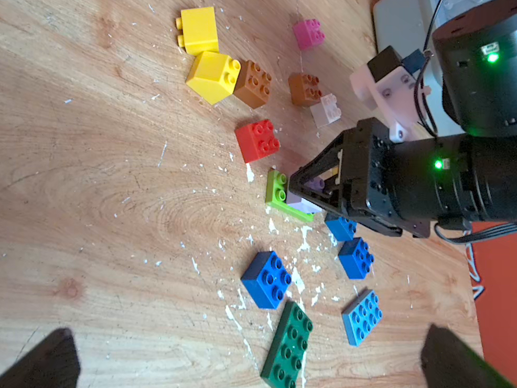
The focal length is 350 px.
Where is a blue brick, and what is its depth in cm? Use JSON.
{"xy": [267, 278], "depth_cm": 30.2}
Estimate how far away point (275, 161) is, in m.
0.366
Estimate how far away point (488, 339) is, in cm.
68.7
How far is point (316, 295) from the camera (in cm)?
35.9
